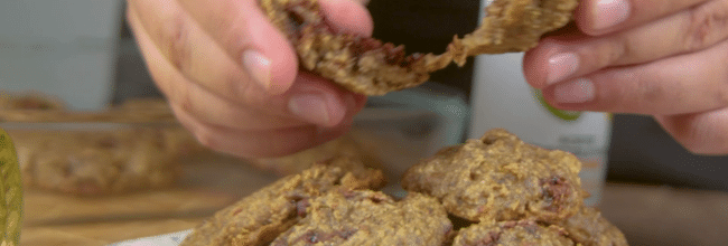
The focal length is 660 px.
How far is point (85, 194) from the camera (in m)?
0.409
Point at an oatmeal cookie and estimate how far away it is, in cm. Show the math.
Pixel: (501, 179)
Opposite edges: (404, 174), (579, 186)
Apparent span = sqrt((579 - 404)^2 + (186 - 174)^2) = 175 px
Physical span: about 6.4 cm
Distance from the camera = focal length * physical span / apparent span = 660 * 6.4 / 175 = 24.1 cm
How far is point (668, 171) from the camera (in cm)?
58.7
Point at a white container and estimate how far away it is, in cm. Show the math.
Pixel: (538, 117)
Opposite edges: (474, 74), (606, 166)
Apparent span = sqrt((606 - 474)^2 + (166 - 74)^2) = 161 px
Physical span: about 10.6 cm
Distance from the camera = focal length * physical span / apparent span = 660 * 10.6 / 161 = 43.5 cm
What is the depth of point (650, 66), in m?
0.293
